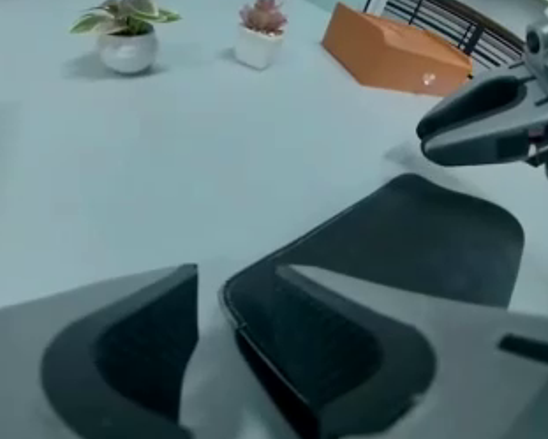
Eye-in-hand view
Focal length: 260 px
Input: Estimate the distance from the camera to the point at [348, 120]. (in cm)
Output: 27.5 cm
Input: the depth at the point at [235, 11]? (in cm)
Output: 40.2 cm
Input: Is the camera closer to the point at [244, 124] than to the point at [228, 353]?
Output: no
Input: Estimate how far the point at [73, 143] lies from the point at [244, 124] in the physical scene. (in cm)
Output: 14.1 cm
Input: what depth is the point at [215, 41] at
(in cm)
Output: 30.2 cm
